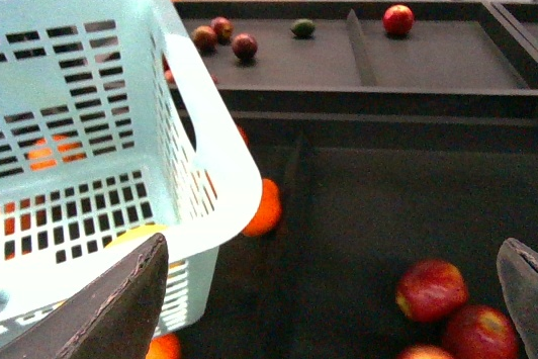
Suppose you stand behind the camera facing the same way. Which shoulder, left or right, is the apple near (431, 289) farther from? -> left
Would nudging the apple a little to the right in the camera's view make the gap between the apple and the gripper larger or smaller? -> larger
